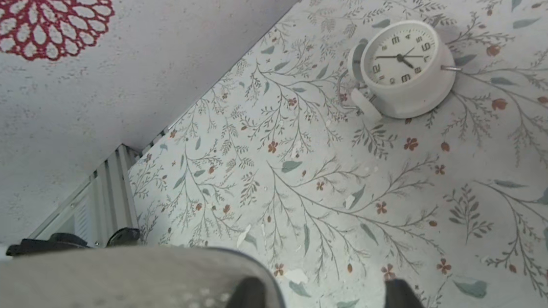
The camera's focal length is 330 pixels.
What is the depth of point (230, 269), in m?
0.105
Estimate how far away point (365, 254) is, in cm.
35.4
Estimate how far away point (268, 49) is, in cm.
63.6
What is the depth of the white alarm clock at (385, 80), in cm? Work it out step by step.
Actual size ≈ 12.8 cm
Edges: (351, 100), (447, 47)
Size in the image = √((447 - 351)² + (100 - 47)²) = 110 px
Distance = focal length × actual size / size in the image = 330 × 12.8 / 110 = 38.4 cm
